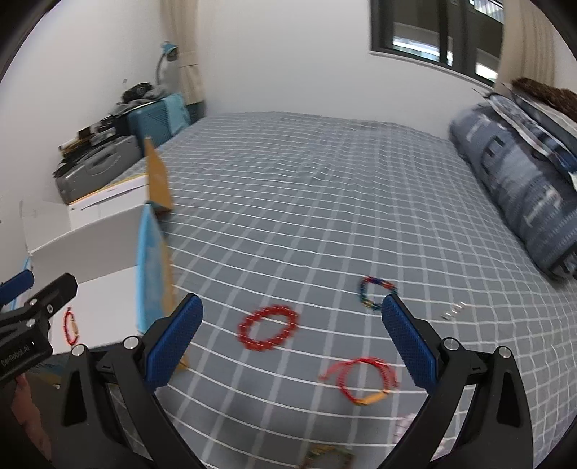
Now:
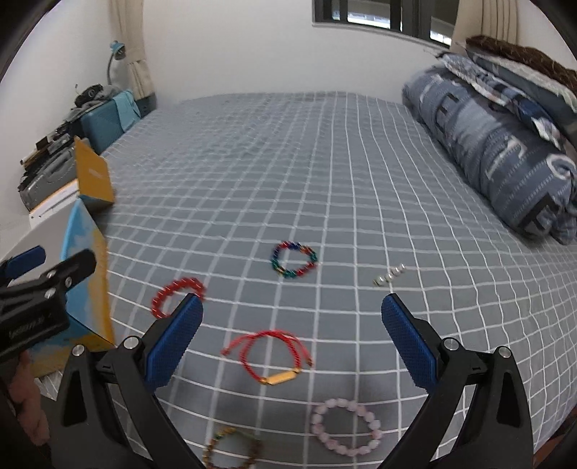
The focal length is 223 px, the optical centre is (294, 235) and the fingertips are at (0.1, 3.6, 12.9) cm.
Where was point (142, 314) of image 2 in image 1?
[224, 338]
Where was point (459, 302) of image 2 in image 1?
[503, 335]
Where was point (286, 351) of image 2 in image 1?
[377, 376]
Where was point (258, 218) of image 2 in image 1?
[340, 250]
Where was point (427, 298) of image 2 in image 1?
[480, 331]
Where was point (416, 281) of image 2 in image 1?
[472, 316]
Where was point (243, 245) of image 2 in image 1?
[330, 276]
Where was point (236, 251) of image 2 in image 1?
[323, 282]
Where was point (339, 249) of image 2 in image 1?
[413, 285]
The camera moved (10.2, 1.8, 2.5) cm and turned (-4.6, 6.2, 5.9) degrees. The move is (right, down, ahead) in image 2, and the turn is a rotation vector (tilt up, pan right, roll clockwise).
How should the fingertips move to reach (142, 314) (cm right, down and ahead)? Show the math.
In image 1: (224, 338)
Lens distortion: too large to triangulate
Estimated depth ~ 23.9 cm
Right of the camera ~ -20.9 cm
Down from the camera ~ 11.0 cm
Offset = (right, down, depth) - fingertips = (-20.9, 11.0, 23.9) - (0.1, 3.6, 12.9) = (-21.0, 7.4, 11.0) cm
Between the fingers? no
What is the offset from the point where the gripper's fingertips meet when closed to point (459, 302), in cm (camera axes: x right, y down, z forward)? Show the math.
In image 1: (503, 335)
Lens distortion: too large to triangulate
Estimated depth ~ 24.3 cm
Right of the camera ~ 23.7 cm
Down from the camera ~ 9.7 cm
Offset = (right, down, depth) - fingertips = (23.7, 9.7, 24.3) - (0.1, 3.6, 12.9) = (23.6, 6.1, 11.4) cm
Between the fingers? no
